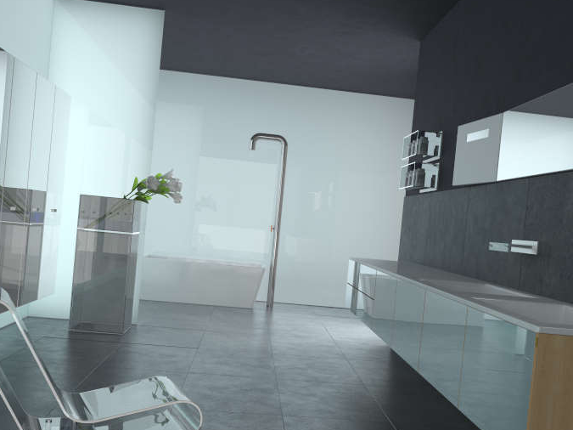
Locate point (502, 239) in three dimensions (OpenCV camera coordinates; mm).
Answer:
(1602, 178, 5475)

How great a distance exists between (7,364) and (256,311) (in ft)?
18.1

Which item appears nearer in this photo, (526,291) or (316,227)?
(526,291)

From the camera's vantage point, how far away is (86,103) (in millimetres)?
9151

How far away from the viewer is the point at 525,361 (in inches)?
115

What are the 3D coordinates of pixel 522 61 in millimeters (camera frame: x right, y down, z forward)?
(1747, -1135, 5515)

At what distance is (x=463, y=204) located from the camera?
21.7 feet

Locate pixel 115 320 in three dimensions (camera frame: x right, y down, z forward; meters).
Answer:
(-1.87, 1.16, 8.36)

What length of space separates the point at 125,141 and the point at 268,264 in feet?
15.0

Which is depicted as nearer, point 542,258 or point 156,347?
point 542,258

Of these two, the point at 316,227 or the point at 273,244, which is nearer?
the point at 273,244

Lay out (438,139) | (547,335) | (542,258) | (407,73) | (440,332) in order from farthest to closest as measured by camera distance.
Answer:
(407,73) → (438,139) → (542,258) → (440,332) → (547,335)

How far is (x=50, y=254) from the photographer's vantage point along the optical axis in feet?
27.3

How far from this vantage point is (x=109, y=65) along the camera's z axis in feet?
30.1

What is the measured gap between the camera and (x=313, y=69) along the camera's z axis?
11.7m

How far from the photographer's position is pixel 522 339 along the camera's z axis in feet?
9.78

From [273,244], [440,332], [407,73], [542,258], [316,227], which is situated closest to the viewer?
[440,332]

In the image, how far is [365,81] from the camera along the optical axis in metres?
12.2

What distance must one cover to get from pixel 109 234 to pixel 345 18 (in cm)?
361

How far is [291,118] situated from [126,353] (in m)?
6.69

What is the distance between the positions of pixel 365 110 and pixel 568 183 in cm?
891

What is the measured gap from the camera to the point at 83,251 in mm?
8355

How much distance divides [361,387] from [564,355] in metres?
3.89
